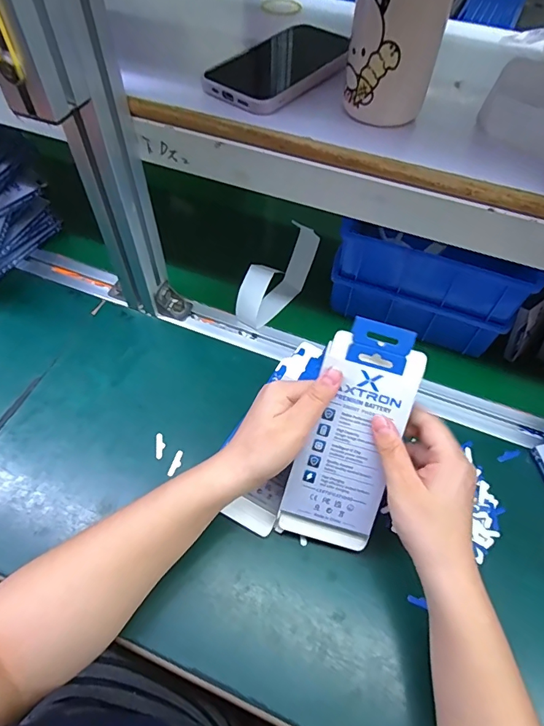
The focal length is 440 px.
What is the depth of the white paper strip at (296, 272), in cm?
52.7
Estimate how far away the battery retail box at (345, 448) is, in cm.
35.7
